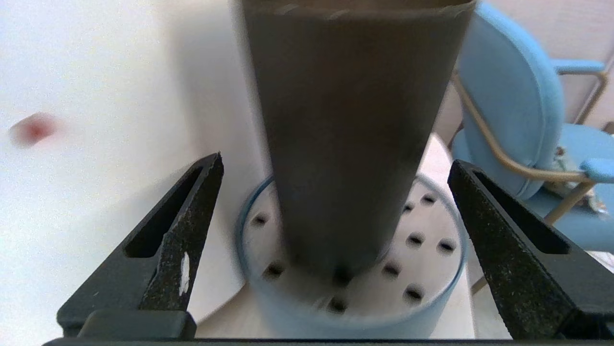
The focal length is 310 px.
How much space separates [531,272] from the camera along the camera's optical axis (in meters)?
0.073

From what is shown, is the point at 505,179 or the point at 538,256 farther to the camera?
the point at 505,179

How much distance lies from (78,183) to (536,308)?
0.439 feet

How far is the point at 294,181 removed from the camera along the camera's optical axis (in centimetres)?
11.8

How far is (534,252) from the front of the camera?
0.245 ft

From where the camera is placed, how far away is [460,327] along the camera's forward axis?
6.58 inches

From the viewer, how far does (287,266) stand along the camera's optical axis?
149mm

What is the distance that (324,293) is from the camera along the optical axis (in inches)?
5.43

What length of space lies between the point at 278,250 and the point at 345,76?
0.100m

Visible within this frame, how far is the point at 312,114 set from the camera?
9.3cm

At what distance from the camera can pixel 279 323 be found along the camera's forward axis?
0.157 m

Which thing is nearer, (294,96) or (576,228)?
(294,96)

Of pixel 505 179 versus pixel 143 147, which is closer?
pixel 143 147

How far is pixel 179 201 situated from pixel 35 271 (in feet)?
0.204

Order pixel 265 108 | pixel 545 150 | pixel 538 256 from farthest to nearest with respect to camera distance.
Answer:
pixel 545 150 > pixel 265 108 > pixel 538 256

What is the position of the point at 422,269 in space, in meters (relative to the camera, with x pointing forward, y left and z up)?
(0.145, -0.054, -0.042)

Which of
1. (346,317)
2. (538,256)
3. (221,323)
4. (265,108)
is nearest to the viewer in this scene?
(538,256)

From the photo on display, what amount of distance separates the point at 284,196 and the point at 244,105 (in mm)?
52

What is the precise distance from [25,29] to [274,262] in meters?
0.120

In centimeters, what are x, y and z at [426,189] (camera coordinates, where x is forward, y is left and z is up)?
(18.7, -7.1, -0.6)

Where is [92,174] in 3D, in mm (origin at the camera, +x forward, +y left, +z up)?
(102, 70, 1)

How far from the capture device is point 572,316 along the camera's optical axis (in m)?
0.062
